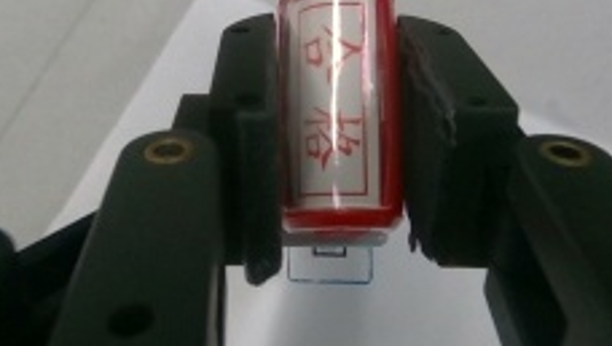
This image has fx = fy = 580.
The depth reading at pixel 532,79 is nineteen centimetres.
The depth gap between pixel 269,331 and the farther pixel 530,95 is three centimetres.
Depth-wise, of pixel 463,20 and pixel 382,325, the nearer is pixel 382,325.
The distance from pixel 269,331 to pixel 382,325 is three centimetres.
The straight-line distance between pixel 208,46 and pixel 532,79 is eleven centimetres.
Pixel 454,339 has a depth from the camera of seventeen centimetres.
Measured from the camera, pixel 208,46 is nineteen centimetres away.
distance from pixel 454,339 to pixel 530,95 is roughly eight centimetres
